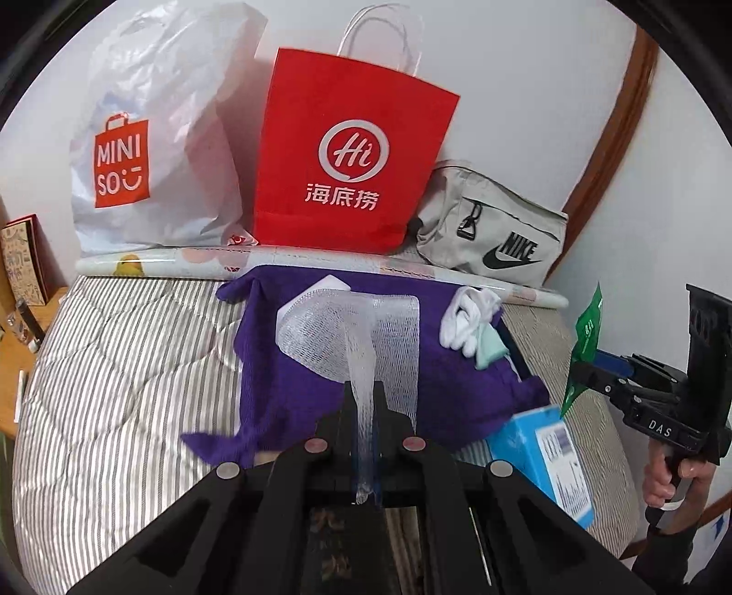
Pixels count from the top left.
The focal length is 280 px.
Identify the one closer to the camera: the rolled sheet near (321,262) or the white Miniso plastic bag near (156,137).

the white Miniso plastic bag

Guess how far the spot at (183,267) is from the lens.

27.7 cm

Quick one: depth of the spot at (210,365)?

24.3 cm

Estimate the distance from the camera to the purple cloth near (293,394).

24.4 cm

